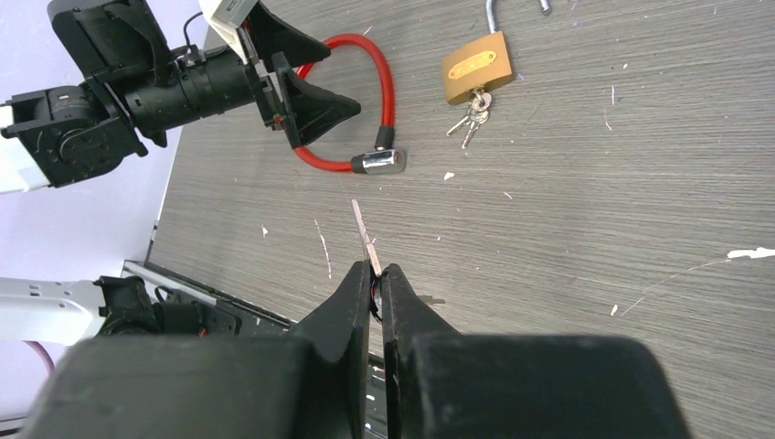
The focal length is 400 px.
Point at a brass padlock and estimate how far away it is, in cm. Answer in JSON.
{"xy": [477, 66], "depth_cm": 37.6}
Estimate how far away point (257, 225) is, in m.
0.555
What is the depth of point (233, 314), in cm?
54.2
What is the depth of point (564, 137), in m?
0.332
